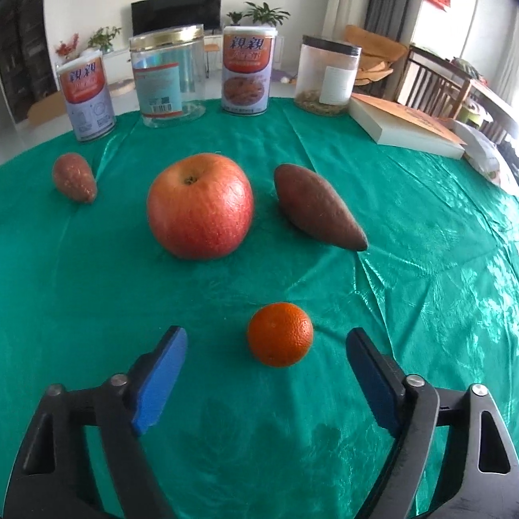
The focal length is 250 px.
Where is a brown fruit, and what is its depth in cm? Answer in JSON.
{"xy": [318, 208], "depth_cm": 15.5}
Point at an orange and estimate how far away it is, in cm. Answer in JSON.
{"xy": [279, 333], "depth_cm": 11.4}
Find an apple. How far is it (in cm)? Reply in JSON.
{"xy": [201, 206], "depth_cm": 12.0}
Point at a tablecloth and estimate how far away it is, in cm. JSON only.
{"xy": [448, 248], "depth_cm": 19.0}
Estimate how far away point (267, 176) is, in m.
0.21
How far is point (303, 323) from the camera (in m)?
0.12
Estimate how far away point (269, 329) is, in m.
0.12
